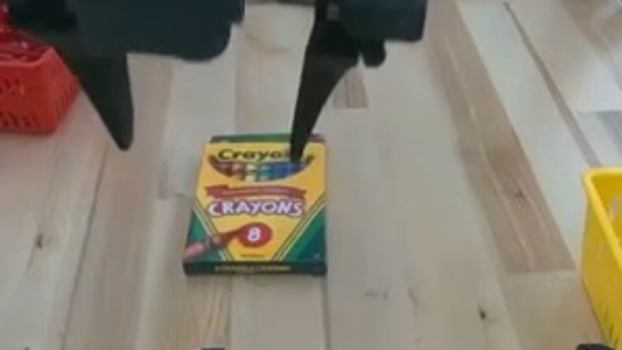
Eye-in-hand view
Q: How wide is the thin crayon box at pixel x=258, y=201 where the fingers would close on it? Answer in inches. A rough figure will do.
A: Maybe 3 in.
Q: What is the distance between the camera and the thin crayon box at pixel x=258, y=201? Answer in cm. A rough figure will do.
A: Estimated at 36 cm.
